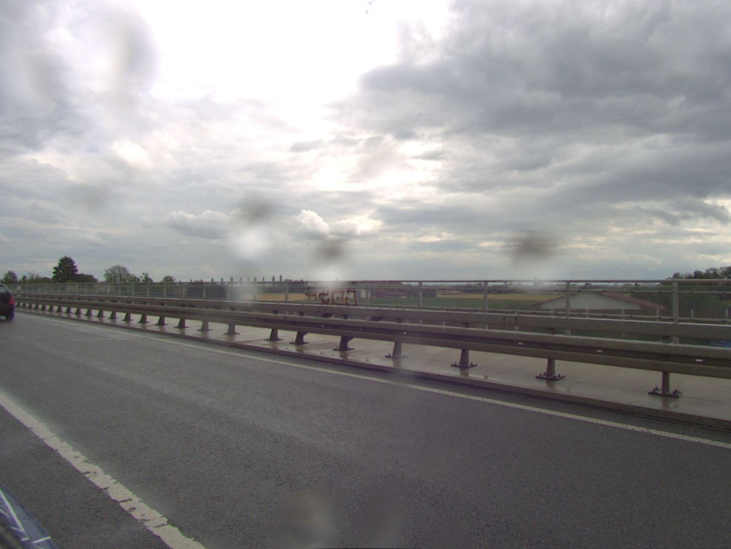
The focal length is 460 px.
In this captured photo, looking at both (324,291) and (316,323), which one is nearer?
(316,323)

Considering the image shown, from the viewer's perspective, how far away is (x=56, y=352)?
949 cm

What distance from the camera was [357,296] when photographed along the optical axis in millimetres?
43142

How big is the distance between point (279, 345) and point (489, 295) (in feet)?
15.7

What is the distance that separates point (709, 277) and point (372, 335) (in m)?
5.70

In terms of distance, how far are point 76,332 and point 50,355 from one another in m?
4.85

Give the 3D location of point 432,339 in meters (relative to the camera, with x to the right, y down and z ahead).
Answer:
(1.04, 0.98, 7.10)

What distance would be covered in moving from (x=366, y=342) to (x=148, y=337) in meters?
5.95

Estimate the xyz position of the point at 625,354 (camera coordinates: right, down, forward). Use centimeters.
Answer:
(304, 91, 534)

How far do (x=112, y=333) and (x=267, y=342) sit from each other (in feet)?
19.0

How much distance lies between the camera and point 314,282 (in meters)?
14.2

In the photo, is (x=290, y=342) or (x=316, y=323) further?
(x=290, y=342)

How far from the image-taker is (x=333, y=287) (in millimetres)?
13546

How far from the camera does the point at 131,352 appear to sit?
940 centimetres

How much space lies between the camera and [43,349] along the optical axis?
9.82 metres

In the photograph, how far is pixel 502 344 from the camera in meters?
6.27

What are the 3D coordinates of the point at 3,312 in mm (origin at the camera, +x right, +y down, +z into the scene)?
(-12407, 1270, 15639)

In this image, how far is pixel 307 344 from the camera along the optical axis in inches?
372

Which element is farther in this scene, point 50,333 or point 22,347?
point 50,333

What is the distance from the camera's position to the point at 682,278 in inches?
309

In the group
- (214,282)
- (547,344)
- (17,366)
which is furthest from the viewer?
(214,282)

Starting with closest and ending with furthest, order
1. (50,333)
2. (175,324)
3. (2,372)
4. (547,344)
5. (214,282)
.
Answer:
(547,344) → (2,372) → (50,333) → (175,324) → (214,282)

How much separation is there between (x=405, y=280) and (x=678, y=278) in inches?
231
